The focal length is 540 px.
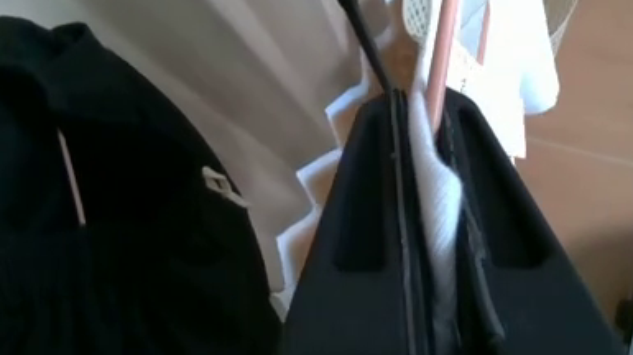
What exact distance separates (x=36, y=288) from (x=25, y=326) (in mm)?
20

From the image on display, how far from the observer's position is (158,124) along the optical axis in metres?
0.47

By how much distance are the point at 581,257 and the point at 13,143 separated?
3.674ft

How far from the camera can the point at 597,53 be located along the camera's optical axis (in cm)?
126.7

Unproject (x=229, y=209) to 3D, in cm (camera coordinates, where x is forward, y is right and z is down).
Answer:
(52.0, -8.1, 3.0)

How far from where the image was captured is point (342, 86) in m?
1.37

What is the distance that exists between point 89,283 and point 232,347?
0.13 meters

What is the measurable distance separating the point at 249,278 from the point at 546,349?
423 mm

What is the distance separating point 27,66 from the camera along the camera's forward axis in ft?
1.34

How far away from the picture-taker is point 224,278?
0.44 metres

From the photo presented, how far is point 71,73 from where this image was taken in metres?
0.45

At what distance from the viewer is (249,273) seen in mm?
483

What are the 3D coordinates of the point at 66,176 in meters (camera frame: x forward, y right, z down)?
(0.451, -0.199, -0.002)

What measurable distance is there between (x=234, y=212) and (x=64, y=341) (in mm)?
225

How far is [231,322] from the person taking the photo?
0.43 meters

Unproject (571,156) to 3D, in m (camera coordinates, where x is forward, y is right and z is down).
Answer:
(1.221, 0.616, -0.047)

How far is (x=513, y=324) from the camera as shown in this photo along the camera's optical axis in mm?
75

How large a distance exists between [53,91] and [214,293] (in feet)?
0.64
